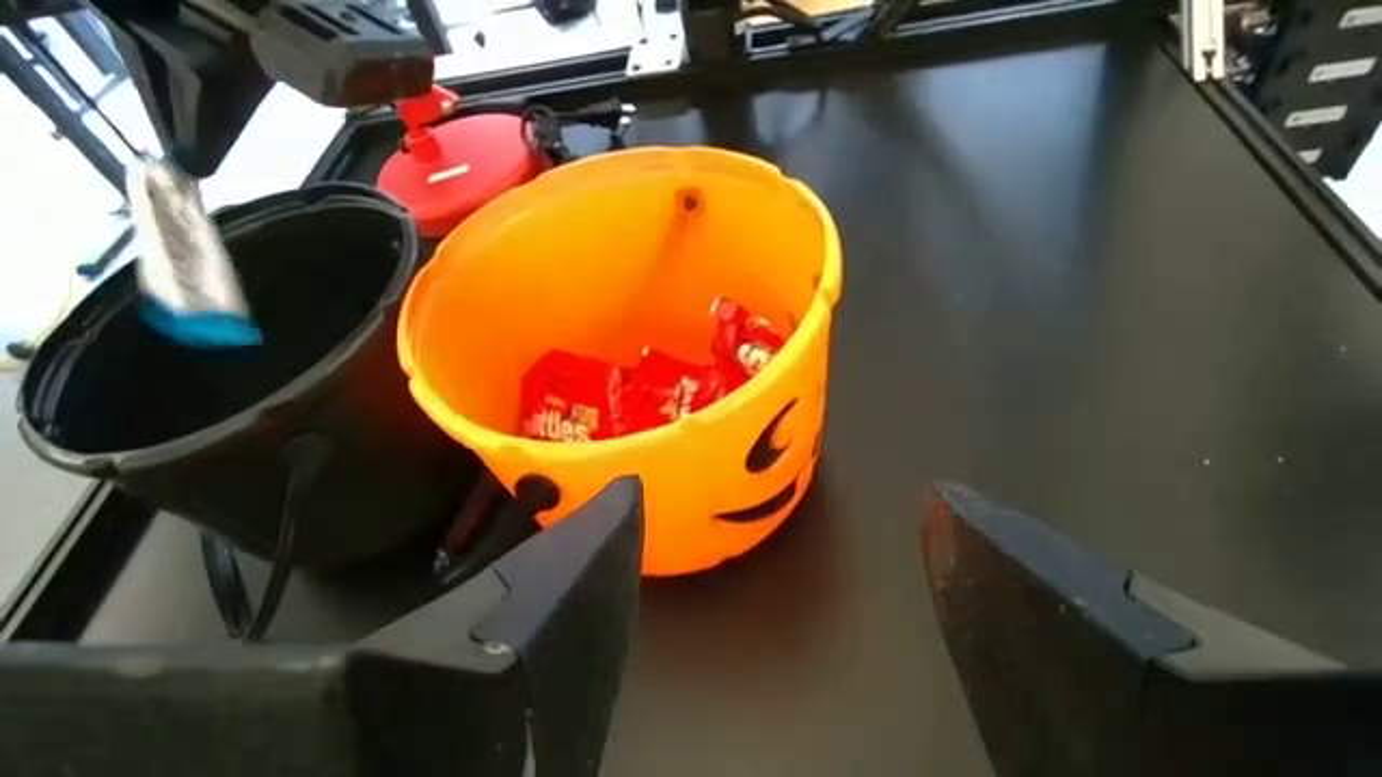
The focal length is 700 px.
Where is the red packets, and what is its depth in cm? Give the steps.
Pixel: (646, 389)
Opposite edges: (520, 416), (781, 332)
Apparent size = sqrt((781 - 520)^2 + (416 - 332)^2) = 274 px
Physical size ≈ 12.9 cm
Distance from the camera = focal length * physical size / apparent size = 700 * 12.9 / 274 = 33.0 cm
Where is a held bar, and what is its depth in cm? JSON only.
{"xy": [188, 247], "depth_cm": 27.3}
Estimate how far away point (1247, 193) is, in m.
0.431
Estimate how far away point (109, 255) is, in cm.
234.5
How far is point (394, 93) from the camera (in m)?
0.240
